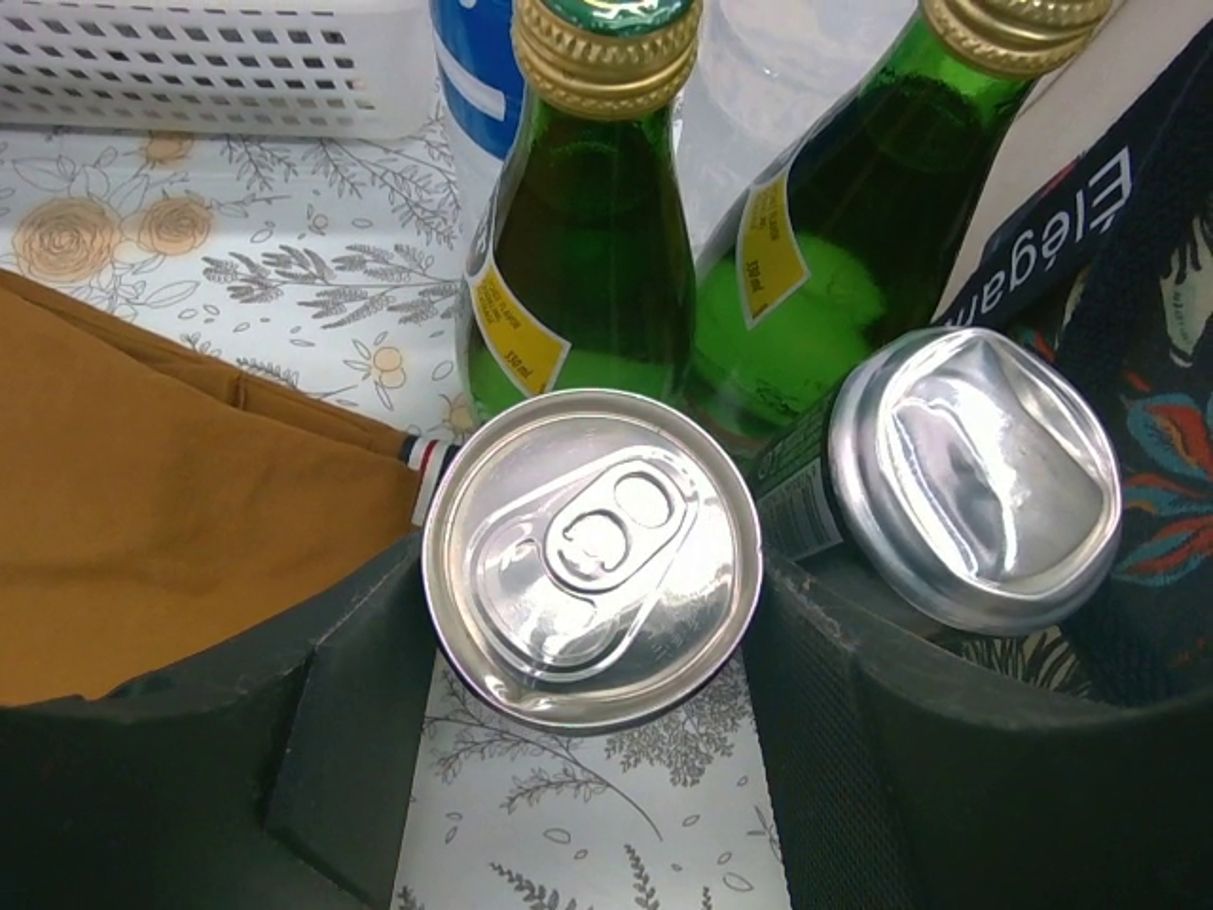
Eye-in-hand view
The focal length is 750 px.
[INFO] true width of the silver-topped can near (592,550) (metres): 0.054
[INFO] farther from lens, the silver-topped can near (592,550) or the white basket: white basket
